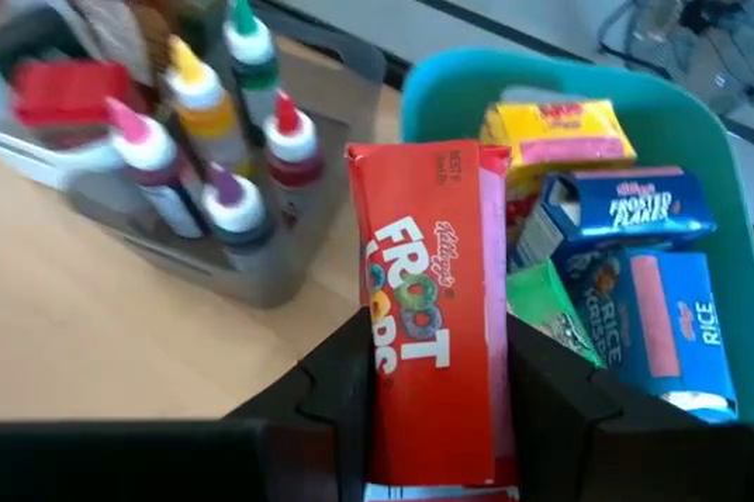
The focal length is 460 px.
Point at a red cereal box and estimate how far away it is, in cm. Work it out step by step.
Pixel: (426, 187)
Edge pixels: (372, 314), (504, 312)
Apparent size = sqrt((504 - 372)^2 + (314 - 312)^2) = 132 px
Physical size ≈ 2.5 cm
Distance = focal length * physical size / apparent size = 460 * 2.5 / 132 = 8.7 cm
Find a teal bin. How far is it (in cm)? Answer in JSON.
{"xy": [457, 82], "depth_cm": 28.5}
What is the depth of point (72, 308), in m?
0.313
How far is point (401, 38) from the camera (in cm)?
137.9
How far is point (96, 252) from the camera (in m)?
0.333
